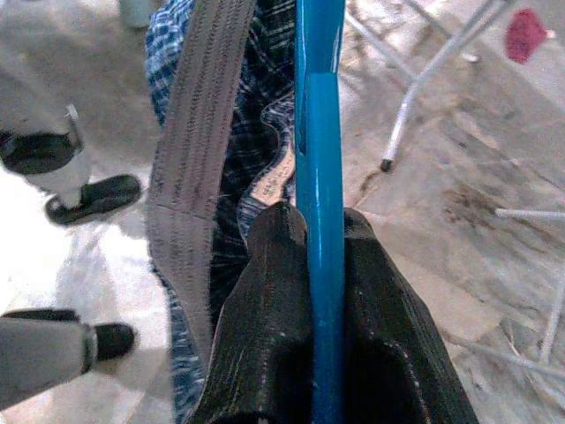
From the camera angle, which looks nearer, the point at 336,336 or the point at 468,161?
the point at 336,336

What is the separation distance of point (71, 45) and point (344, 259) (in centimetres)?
105.0

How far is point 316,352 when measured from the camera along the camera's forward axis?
6.2 cm

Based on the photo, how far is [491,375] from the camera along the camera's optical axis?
2.923 ft

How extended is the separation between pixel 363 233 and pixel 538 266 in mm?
1180

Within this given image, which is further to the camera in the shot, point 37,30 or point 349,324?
point 37,30

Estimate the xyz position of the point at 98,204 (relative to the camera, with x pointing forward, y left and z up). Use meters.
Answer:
(0.748, 0.379, 0.012)

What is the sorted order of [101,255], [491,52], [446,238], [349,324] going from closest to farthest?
[349,324] < [101,255] < [446,238] < [491,52]

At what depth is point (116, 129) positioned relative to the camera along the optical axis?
32.95 inches

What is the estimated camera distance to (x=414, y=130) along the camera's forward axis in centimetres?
103.4

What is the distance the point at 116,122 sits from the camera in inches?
33.18

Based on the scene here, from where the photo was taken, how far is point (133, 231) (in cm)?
77.0

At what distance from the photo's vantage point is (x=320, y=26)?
0.269 feet

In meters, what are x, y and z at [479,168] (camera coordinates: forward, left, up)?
(1.055, -0.589, 0.124)

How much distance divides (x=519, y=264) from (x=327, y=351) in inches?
45.28

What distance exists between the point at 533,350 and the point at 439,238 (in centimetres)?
37.5

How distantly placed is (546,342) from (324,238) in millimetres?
1005

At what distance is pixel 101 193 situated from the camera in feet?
2.464

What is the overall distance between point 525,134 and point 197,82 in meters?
1.312

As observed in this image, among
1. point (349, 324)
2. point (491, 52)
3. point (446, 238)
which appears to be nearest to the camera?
point (349, 324)

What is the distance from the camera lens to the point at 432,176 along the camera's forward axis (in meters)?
1.006

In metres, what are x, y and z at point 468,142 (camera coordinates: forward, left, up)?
(1.071, -0.563, 0.202)

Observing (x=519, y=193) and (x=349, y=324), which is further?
(x=519, y=193)
